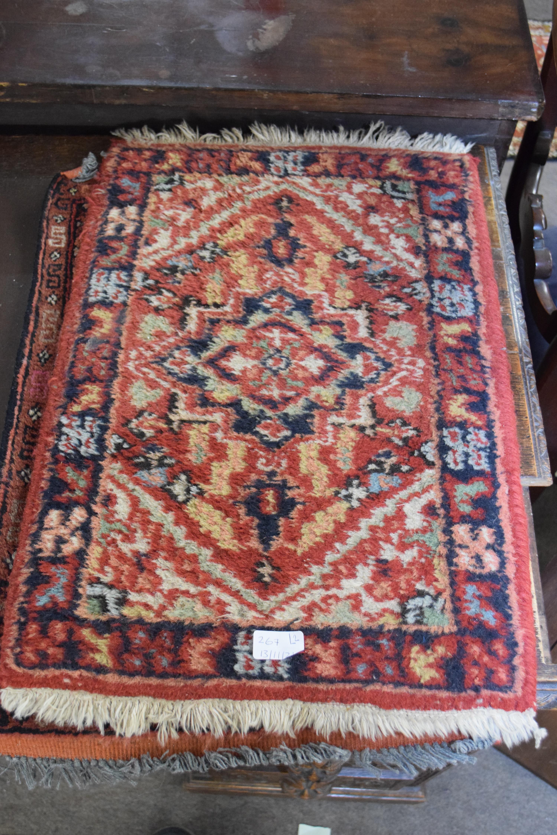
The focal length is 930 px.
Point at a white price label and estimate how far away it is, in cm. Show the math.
Location: (276, 644)
Opposite edges: (253, 645), (303, 643)
Apparent size = sqrt((303 - 253)^2 + (645 - 643)^2) = 50 px
Real size: about 6.0 cm
Distance = focal length * real size / apparent size = 930 * 6.0 / 50 = 111.6 cm
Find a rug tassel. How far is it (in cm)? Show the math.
Location: (308, 137)
Opposite edges: (113, 132), (471, 142)
Apparent size = sqrt((471 - 113)^2 + (142 - 132)^2) = 358 px
Real size: about 54.6 cm
Distance = focal length * real size / apparent size = 930 * 54.6 / 358 = 141.8 cm
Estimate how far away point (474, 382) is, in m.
1.243
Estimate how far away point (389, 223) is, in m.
1.348
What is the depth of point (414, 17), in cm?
143.5
